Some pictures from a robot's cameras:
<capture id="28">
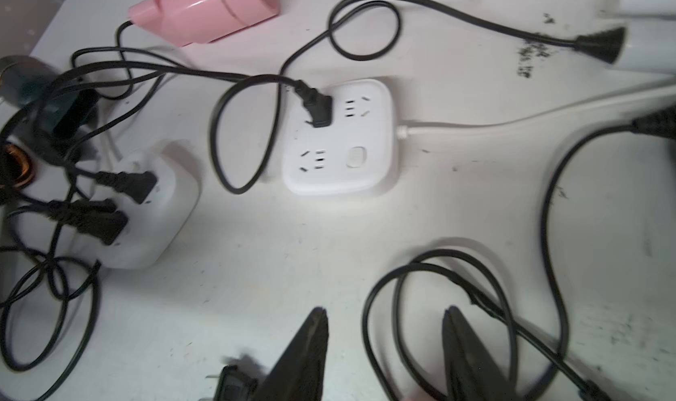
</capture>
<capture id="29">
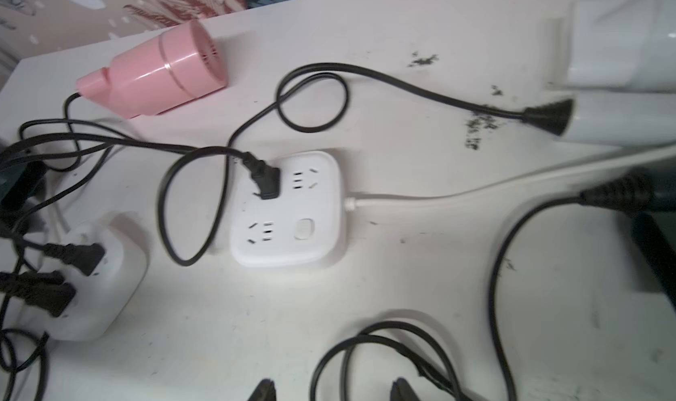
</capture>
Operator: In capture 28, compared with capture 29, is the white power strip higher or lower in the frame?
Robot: Higher
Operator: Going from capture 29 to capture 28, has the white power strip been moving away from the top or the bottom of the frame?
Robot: The bottom
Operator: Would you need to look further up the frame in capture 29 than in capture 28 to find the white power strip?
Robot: No
